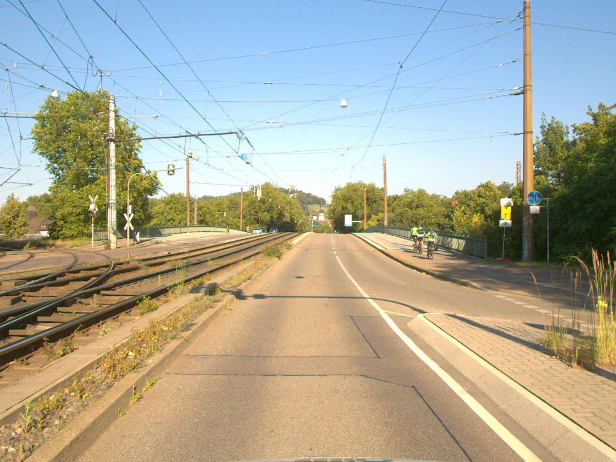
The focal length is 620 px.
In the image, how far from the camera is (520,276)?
854 inches

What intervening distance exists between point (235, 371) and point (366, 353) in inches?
77.5

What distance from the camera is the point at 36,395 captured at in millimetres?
4988

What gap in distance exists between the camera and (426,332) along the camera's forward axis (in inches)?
376

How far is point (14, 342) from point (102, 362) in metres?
2.91

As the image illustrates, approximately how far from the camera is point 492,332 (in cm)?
888

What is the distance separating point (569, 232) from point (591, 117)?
5481 millimetres

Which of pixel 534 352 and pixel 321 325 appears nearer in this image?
pixel 534 352

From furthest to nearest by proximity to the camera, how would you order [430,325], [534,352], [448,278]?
1. [448,278]
2. [430,325]
3. [534,352]

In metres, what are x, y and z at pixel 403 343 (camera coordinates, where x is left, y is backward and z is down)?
(-1.36, -8.85, 1.53)

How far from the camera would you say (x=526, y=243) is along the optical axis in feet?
94.0

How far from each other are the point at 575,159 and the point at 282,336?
1966 cm

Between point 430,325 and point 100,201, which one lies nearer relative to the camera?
point 430,325

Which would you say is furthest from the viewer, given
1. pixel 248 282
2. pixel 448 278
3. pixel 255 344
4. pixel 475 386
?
pixel 448 278

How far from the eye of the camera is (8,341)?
27.9 ft

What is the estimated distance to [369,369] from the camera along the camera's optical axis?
7.18m

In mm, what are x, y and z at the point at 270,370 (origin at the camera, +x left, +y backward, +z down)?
(432, -7052, 1507)

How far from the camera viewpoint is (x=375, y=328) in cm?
1031

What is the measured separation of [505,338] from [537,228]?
21.0 meters

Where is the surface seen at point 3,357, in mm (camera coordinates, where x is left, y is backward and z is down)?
(3255, -6665, 1291)

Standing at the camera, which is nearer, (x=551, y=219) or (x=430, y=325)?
(x=430, y=325)

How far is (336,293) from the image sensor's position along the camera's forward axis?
16096mm

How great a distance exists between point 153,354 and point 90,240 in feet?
185
